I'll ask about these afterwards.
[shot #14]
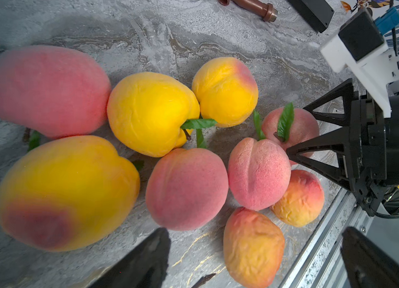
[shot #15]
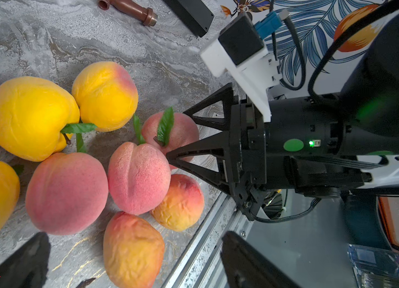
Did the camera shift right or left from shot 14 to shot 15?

right

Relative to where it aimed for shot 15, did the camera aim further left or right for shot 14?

left

